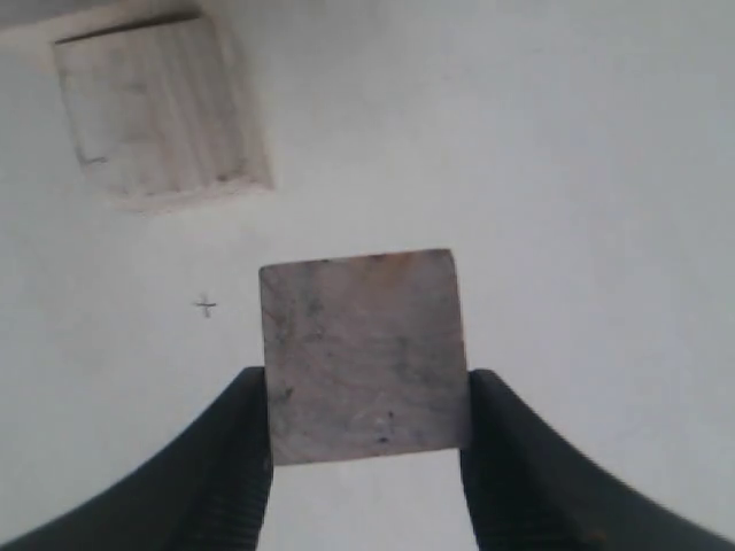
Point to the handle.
Can't see any handle
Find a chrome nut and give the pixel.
Not in view
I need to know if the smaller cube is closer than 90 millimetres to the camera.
No
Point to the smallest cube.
(363, 356)
